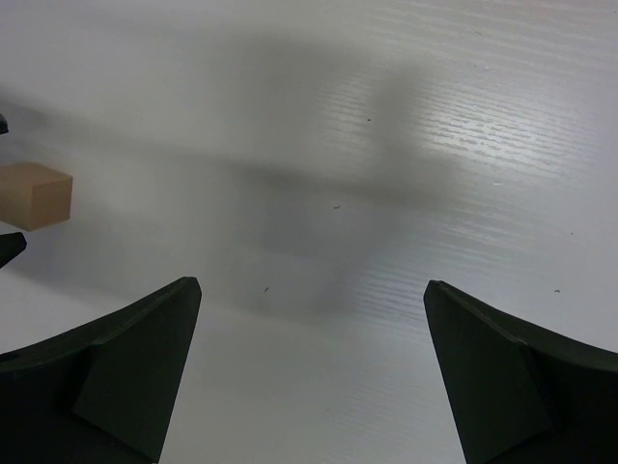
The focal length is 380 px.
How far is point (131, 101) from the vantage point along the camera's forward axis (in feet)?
0.696

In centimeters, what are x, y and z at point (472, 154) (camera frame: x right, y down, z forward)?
(7.7, -4.1, 18.7)

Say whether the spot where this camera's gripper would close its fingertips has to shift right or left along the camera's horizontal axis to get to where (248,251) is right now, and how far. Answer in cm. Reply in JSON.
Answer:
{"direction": "left", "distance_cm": 3.7}

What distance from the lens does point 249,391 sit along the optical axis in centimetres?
25.6

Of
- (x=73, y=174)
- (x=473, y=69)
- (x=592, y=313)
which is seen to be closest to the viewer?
(x=473, y=69)

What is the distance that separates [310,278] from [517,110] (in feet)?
0.449

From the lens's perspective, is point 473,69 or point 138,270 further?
point 138,270

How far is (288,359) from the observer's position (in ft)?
0.795

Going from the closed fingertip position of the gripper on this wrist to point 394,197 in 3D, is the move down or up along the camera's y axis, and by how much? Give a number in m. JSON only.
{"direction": "up", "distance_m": 0.042}

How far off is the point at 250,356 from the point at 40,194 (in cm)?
15.7

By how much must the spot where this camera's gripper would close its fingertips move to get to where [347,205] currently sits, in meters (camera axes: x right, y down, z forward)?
(0.020, -0.038, 0.057)

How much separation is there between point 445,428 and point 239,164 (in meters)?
0.203

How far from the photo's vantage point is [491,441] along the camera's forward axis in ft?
0.310

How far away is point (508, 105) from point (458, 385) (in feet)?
0.434

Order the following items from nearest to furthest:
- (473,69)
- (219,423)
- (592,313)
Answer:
1. (473,69)
2. (592,313)
3. (219,423)

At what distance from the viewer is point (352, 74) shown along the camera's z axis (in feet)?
0.612

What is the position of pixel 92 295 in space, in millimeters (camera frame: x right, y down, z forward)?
(-153, 40, 258)

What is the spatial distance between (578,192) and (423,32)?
0.352 feet

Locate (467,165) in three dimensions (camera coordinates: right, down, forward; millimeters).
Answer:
(76, -35, 189)

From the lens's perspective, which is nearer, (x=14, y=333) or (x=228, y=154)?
(x=228, y=154)

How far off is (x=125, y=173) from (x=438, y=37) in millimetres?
187

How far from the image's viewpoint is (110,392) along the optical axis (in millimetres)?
87

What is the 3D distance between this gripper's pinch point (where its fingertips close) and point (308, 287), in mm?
76

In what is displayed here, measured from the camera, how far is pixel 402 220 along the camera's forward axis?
0.203m

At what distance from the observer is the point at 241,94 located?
0.654 ft

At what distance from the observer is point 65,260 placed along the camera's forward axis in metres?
0.254
